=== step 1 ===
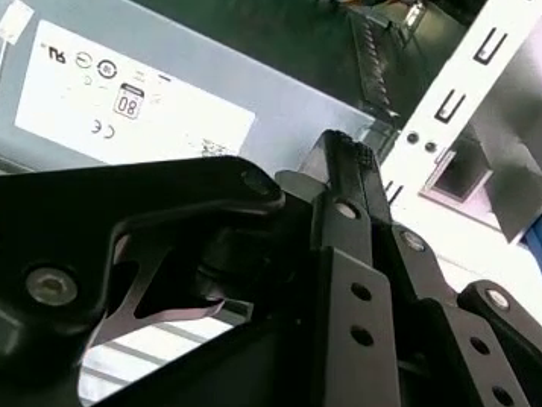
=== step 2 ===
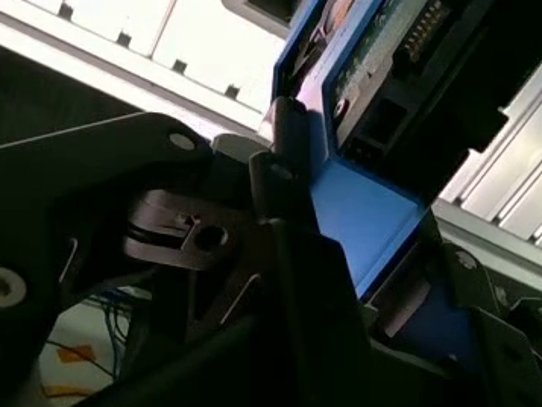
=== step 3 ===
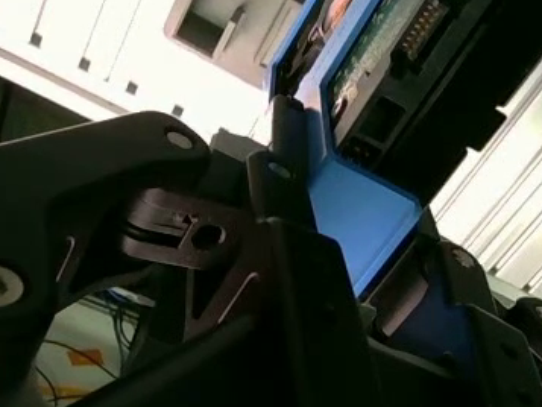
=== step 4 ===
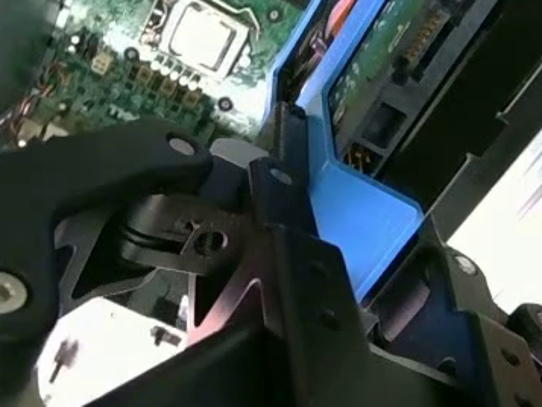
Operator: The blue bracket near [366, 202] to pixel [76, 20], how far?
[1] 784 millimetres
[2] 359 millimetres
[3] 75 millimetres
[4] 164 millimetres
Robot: [2]
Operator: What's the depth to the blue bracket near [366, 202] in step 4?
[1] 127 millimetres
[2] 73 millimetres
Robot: [1]
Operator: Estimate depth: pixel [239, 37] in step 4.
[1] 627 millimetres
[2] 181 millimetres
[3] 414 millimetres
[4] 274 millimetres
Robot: [3]
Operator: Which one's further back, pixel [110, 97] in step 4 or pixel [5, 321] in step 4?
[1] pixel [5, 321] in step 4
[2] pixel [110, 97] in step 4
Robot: [2]
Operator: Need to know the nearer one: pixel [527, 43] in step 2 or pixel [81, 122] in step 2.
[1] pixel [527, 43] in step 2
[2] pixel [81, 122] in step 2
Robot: [1]
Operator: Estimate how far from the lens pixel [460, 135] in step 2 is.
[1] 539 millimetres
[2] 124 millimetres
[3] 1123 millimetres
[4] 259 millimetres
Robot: [2]
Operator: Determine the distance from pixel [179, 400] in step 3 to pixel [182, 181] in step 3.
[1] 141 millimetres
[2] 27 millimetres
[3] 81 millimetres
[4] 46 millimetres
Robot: [4]
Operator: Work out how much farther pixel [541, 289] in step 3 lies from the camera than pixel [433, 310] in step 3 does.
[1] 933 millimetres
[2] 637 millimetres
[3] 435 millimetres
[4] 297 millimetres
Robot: [3]
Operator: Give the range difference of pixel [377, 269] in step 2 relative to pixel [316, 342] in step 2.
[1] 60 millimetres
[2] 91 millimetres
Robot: [1]
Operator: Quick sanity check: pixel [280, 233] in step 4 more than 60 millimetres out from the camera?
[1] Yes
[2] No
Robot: [1]
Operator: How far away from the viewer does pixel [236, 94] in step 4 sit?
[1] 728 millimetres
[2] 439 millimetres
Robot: [2]
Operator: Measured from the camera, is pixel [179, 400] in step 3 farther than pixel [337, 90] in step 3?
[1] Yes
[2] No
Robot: [2]
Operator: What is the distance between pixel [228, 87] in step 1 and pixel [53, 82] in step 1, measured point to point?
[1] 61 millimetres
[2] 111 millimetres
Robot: [1]
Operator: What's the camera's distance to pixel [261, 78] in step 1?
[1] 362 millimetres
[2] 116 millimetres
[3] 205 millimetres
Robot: [3]
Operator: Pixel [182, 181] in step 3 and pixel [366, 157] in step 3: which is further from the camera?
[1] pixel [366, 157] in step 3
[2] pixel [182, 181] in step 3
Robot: [1]
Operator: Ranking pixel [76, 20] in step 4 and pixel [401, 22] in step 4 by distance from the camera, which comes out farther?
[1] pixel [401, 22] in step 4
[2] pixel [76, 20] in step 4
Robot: [2]
